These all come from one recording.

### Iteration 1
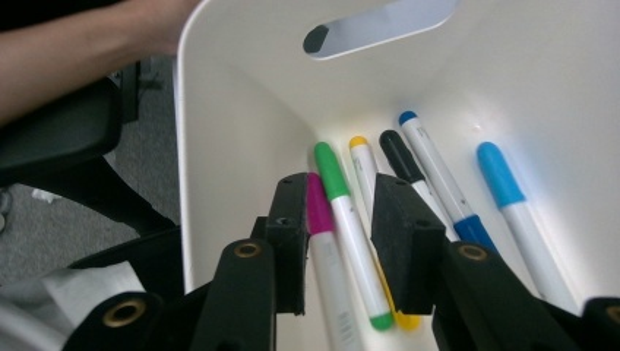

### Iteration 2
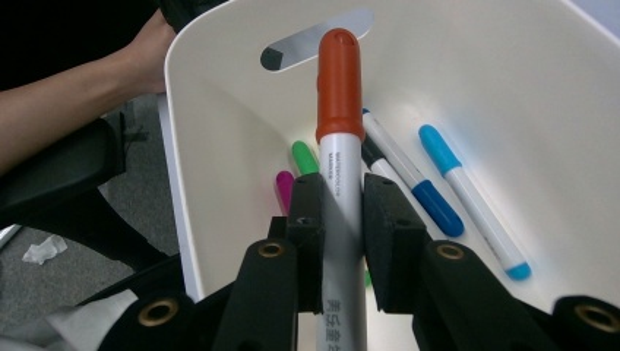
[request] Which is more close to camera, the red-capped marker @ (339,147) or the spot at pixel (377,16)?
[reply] The red-capped marker @ (339,147)
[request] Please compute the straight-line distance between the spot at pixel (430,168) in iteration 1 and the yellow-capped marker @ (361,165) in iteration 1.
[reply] 4.8 centimeters
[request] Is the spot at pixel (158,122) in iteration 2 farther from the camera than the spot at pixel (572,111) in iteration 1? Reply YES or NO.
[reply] YES
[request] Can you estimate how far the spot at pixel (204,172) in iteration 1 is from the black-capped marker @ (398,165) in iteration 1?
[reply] 15.0 centimeters
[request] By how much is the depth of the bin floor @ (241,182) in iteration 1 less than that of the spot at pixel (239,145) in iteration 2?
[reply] 8.5 centimeters
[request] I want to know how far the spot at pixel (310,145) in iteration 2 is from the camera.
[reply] 29.3 centimeters
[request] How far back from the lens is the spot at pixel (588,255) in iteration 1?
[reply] 18.4 centimeters
